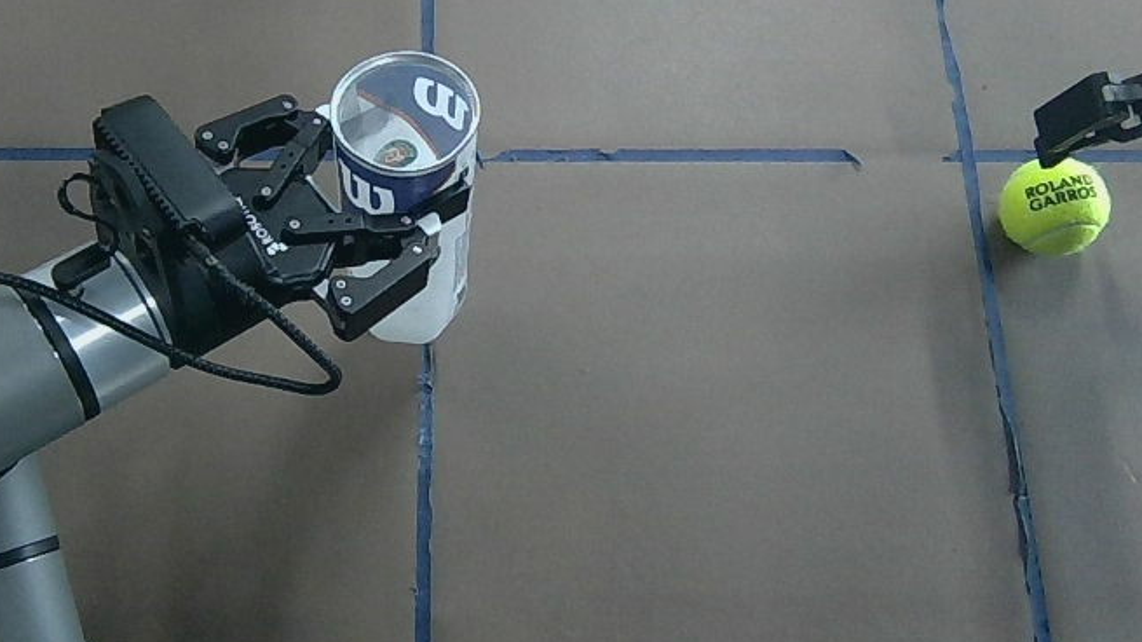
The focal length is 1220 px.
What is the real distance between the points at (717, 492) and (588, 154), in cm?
26.2
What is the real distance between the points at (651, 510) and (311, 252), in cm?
32.4
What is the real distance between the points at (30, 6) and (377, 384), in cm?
40.9
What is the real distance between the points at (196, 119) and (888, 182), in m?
0.512
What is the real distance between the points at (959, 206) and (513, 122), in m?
0.331
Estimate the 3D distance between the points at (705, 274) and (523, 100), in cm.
18.8
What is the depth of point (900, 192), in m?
0.892
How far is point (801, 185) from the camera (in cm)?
89.1
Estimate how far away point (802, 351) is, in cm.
85.0
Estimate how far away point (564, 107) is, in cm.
90.9
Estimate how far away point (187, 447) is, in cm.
82.1
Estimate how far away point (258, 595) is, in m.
0.786
